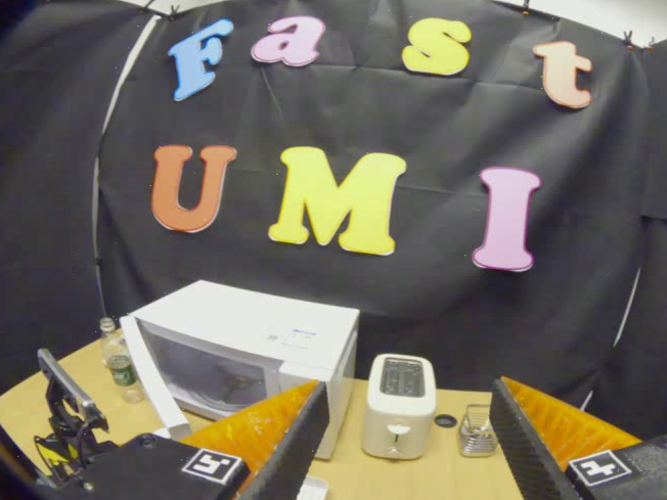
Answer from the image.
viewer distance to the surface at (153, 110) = 98.2cm.
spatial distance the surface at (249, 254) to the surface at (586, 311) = 101.5cm.
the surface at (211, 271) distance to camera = 98.0cm.
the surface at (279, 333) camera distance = 55.8cm.
